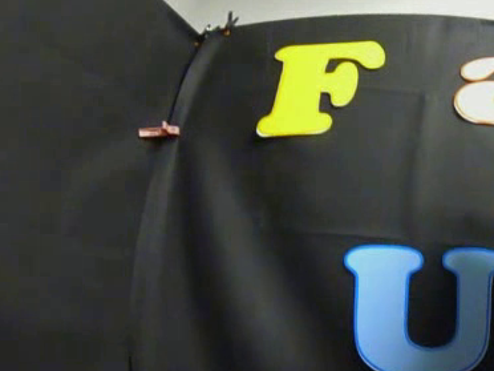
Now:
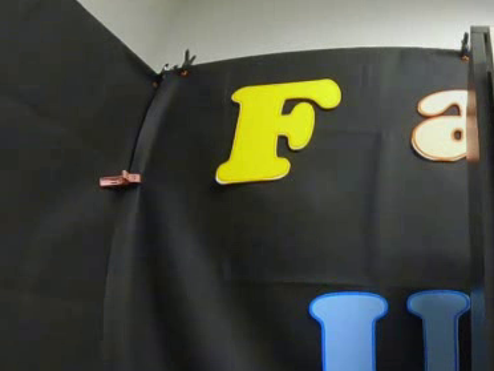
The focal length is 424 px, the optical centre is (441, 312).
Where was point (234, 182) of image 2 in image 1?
[275, 136]
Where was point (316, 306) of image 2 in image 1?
[352, 258]
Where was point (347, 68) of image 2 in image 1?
[391, 32]
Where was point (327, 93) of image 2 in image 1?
[371, 54]
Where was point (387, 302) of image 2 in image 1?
[422, 257]
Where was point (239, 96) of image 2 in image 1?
[283, 54]
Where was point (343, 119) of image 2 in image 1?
[386, 79]
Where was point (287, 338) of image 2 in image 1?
[321, 289]
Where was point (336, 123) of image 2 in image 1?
[380, 82]
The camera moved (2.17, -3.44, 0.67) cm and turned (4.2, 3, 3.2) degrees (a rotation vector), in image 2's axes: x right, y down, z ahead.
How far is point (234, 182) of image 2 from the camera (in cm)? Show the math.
Match in image 1: (275, 136)
Lens distortion: too large to triangulate
Depth ≈ 82.4 cm
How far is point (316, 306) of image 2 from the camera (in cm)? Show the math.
Match in image 1: (352, 258)
Lens distortion: too large to triangulate
Depth ≈ 81.9 cm
